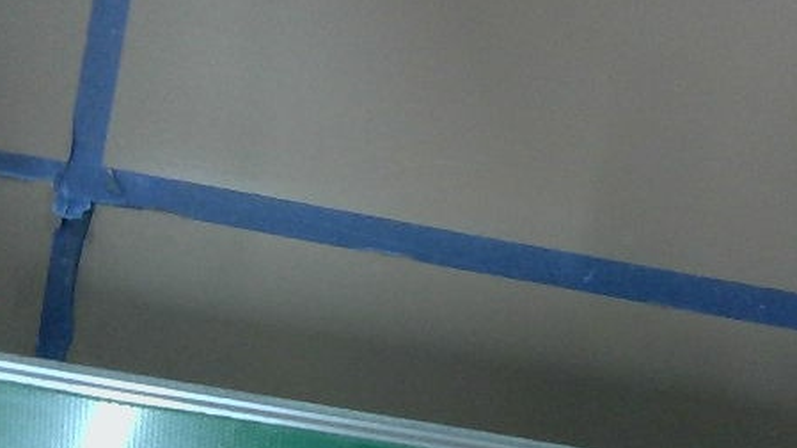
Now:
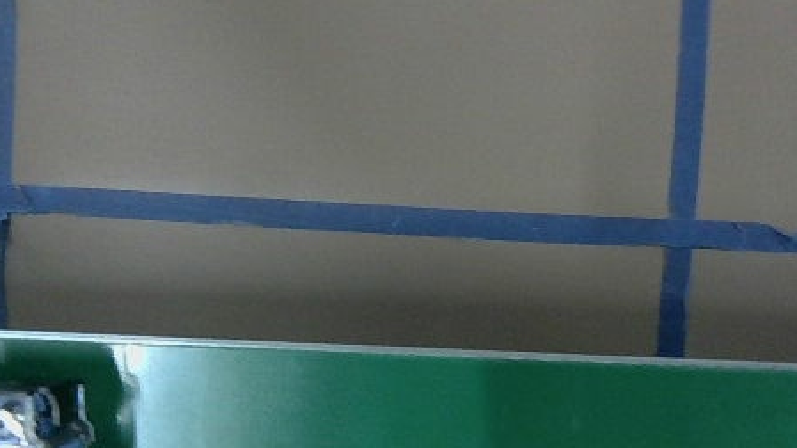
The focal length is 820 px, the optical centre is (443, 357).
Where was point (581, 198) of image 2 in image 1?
out of view
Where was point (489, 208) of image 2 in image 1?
[707, 274]
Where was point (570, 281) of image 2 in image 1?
[796, 378]
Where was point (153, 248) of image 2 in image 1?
[274, 270]
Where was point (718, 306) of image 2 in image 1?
out of view
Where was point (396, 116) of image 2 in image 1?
[607, 142]
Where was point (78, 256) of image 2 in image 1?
[177, 269]
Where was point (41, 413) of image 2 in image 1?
moved
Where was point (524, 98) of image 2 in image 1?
[772, 141]
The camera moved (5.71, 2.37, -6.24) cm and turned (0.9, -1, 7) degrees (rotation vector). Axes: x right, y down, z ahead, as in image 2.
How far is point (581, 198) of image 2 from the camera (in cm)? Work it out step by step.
In image 1: out of view, so can't triangulate
Depth ≈ 28.6 cm
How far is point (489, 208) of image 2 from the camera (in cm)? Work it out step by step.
In image 1: (707, 274)
Lens distortion: small
Without the rotation = (707, 274) rotated by (-0.9, 1, -7) degrees = (711, 254)
Disparity in x = 711 − 489 = 222 px
Pixels from centre = 711 − 443 = 268 px
Depth = (focal length × move right − pixels from centre × move ahead) / disparity = (820 × 5.71 − 268 × (-6.24)) / 222 = (4682.2 − (-1672.32)) / 222 = 6354.52 / 222 = 28.6 cm
